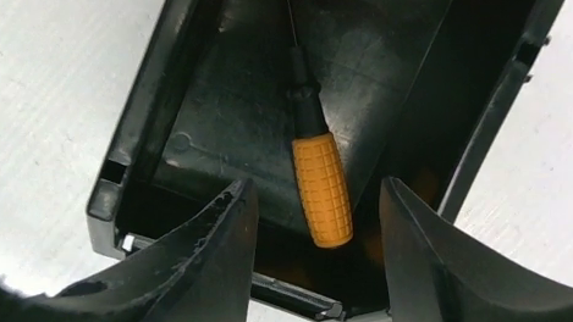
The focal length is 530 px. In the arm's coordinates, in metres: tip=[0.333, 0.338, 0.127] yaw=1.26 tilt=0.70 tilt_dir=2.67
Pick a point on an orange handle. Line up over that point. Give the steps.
Orange handle: at (318, 164)
Spot straight below the gripper: (295, 125)
Offset right in the image ≈ 0.010 m
Offset up in the image ≈ -0.017 m
Image right, in the arm's axes = (cos(yaw), sin(yaw)) = (cos(1.26), sin(1.26)) = (0.306, 0.952)
Image up, in the arm's axes = (-sin(yaw), cos(yaw)) = (-0.952, 0.306)
Move = offset right × image right + offset up × image up = 0.010 × (0.306, 0.952) + (-0.017) × (-0.952, 0.306) = (0.019, 0.004) m
New position = tip + move = (0.333, 0.338) + (0.019, 0.004) = (0.352, 0.342) m
Length of the move = √(0.019² + 0.004²) = 0.019 m
Lined up already (within 0.02 m)? 0.019 < 0.02, so yes
